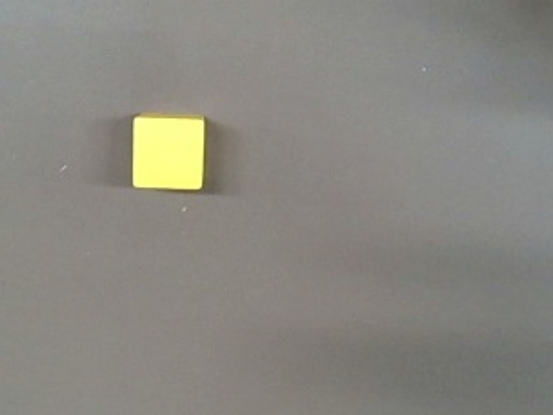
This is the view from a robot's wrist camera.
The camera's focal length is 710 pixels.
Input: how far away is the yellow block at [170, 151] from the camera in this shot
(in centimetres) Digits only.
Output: 49.2
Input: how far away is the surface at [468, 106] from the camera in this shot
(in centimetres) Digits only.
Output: 55.0
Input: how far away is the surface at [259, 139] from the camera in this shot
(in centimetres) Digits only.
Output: 54.0
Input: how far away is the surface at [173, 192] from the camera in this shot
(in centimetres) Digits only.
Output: 54.2
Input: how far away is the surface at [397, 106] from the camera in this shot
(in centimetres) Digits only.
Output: 54.5
